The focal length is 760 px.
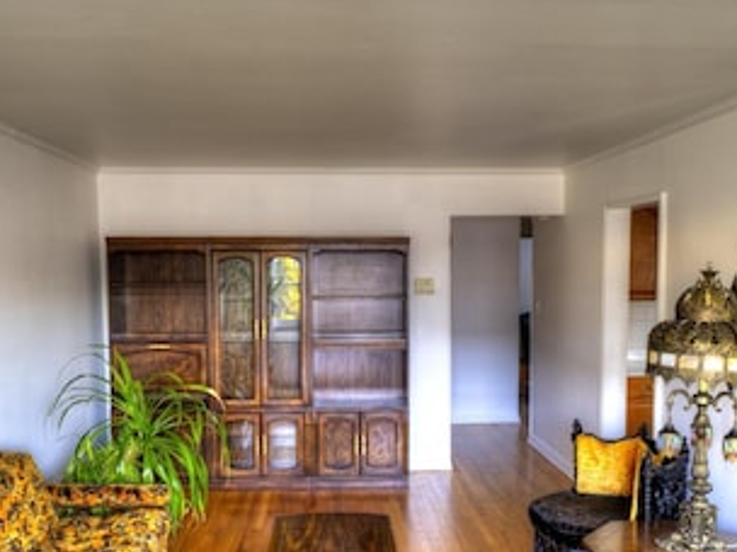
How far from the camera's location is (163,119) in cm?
404

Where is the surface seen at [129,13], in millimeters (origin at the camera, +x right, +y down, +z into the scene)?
(-722, -787, 2356)

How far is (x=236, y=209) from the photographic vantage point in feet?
19.9

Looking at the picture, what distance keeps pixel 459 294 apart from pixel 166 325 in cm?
337

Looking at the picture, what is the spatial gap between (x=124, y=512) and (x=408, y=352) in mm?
2800

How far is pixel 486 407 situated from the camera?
813 centimetres

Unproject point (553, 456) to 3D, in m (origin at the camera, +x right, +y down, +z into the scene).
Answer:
(1.57, 1.54, 6.34)

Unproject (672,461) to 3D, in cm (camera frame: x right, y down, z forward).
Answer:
(142, 87, 349)

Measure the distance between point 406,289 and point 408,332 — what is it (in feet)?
1.15

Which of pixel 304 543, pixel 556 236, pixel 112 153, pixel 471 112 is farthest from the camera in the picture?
pixel 556 236

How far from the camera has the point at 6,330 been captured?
420 cm

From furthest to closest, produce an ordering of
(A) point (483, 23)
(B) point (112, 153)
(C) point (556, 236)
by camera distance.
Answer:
(C) point (556, 236) > (B) point (112, 153) > (A) point (483, 23)

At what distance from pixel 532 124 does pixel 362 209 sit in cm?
209

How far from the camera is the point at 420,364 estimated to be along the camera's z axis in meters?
6.15

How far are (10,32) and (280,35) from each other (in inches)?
34.9

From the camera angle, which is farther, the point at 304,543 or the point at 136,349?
the point at 136,349

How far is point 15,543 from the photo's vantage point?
3245mm

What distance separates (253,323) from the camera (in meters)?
5.80

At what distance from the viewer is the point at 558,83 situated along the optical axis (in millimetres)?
3298

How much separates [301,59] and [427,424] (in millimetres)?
3944

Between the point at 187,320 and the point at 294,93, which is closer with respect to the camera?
the point at 294,93

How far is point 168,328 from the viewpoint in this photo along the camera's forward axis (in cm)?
588

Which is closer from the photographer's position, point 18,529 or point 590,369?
point 18,529
